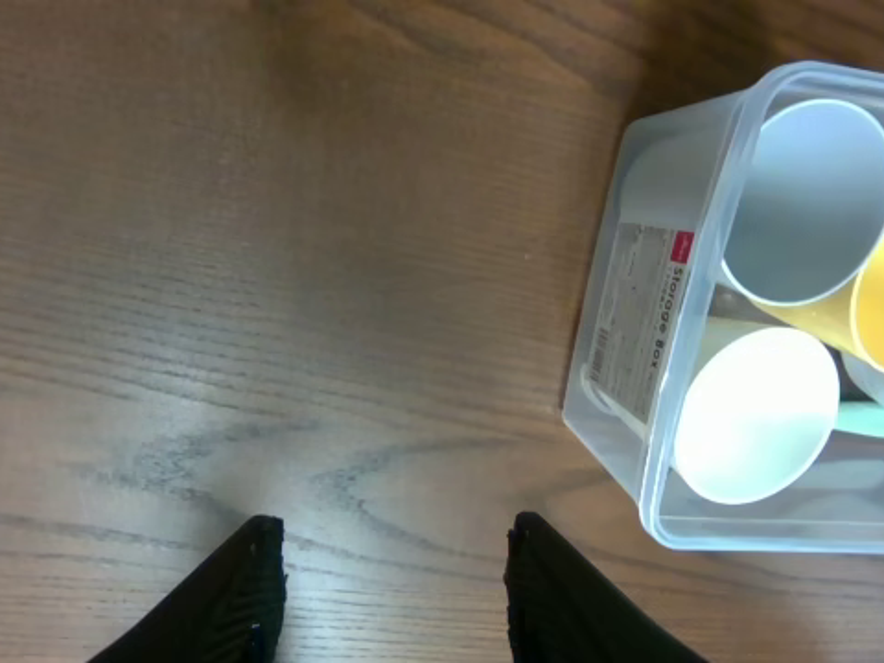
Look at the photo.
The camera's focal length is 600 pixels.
I need to know whether the container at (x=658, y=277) is less than 40cm from the hand's fingertips.
[A] No
[B] Yes
Answer: B
Would a 6cm advance of the TCP along its approach vector fall short of the white cup at (x=759, y=407)?
[A] Yes
[B] No
Answer: A
Is it a move to the right to line the TCP up with the white cup at (x=759, y=407)?
[A] No
[B] Yes
Answer: B
